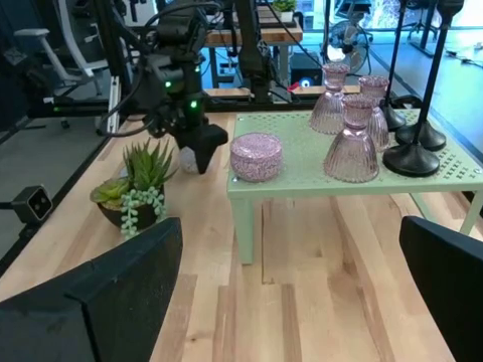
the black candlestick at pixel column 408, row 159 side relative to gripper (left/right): right
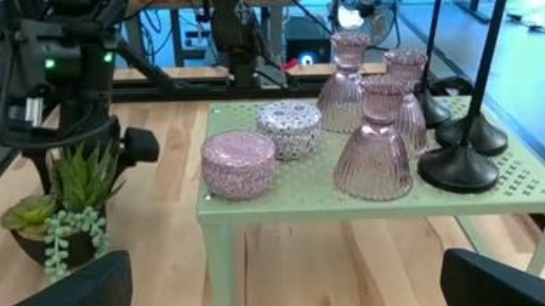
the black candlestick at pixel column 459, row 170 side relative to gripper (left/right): right
